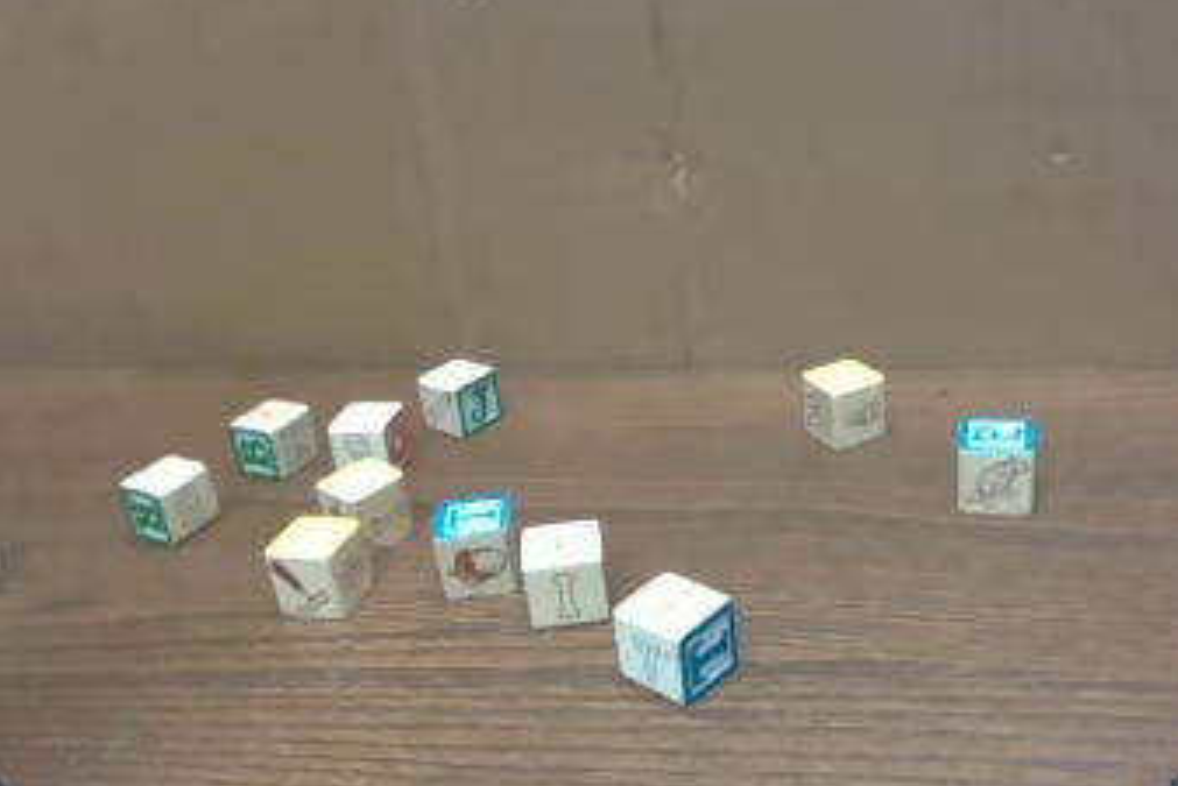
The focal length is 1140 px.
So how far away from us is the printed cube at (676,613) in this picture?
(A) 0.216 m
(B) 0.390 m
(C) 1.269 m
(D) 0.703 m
B
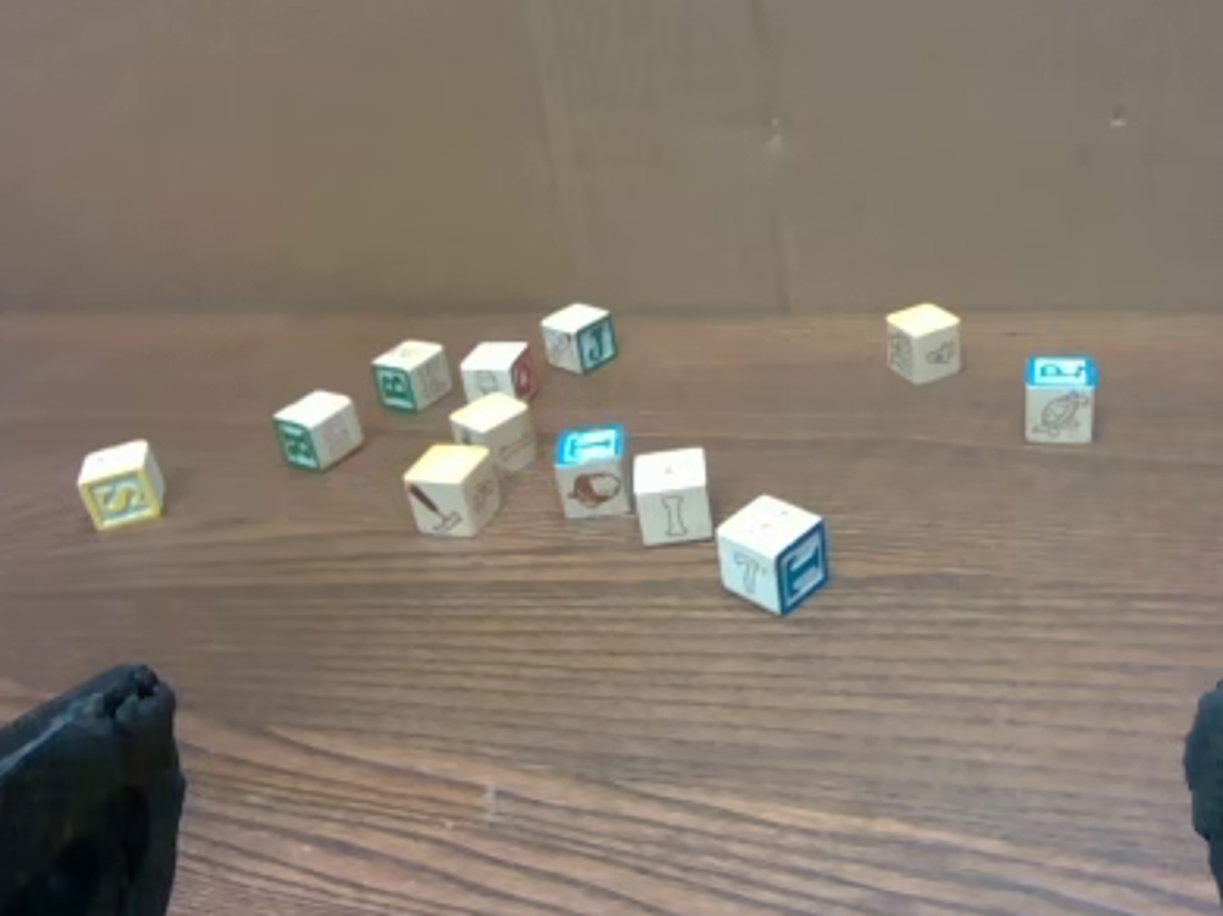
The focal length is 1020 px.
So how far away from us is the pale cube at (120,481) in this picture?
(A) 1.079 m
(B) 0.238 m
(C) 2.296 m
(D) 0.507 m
D
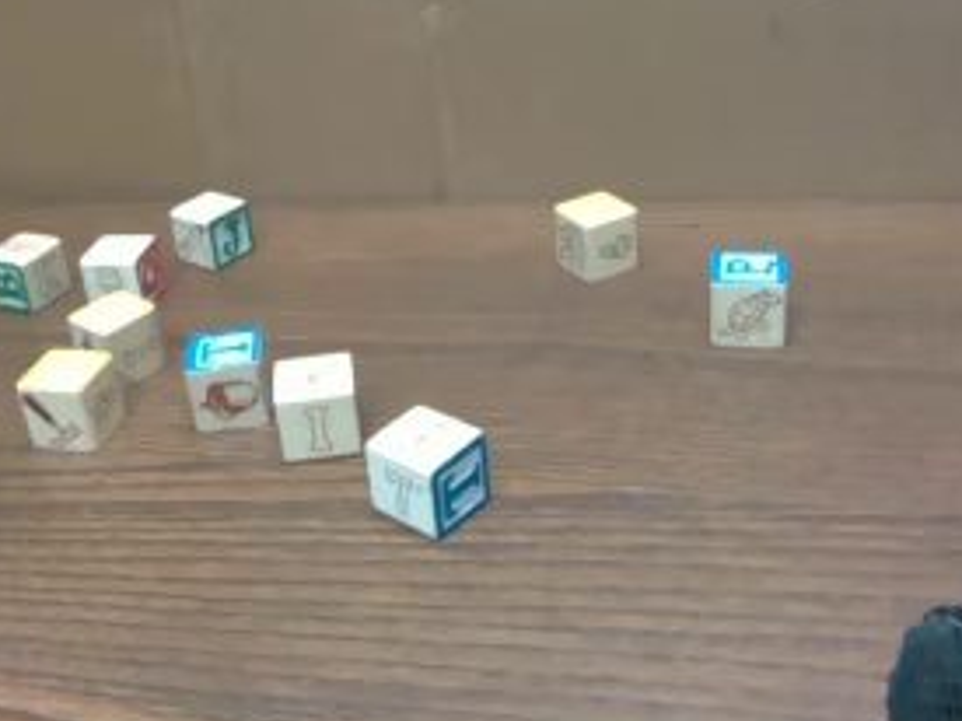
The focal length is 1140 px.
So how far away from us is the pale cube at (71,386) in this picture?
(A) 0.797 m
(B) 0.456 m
B
